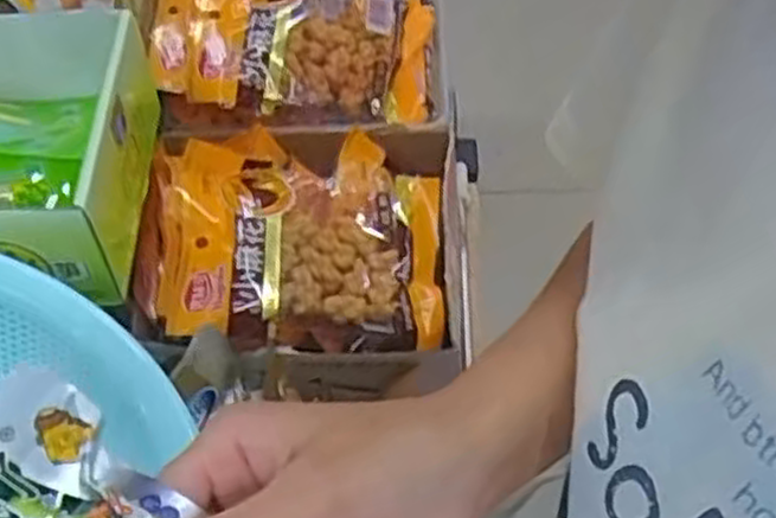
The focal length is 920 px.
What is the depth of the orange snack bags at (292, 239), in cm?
54.7
